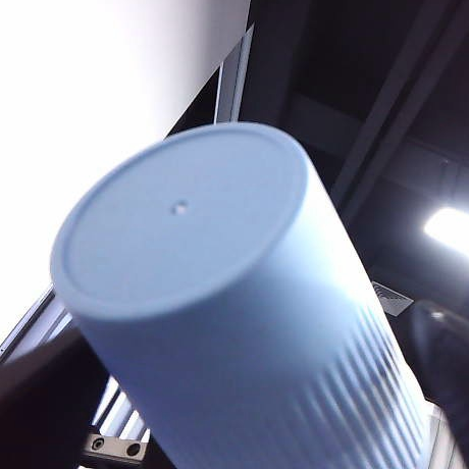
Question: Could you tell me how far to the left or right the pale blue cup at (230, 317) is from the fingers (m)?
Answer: left: 0.006

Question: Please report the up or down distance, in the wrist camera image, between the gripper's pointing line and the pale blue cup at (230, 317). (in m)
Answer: up: 0.028

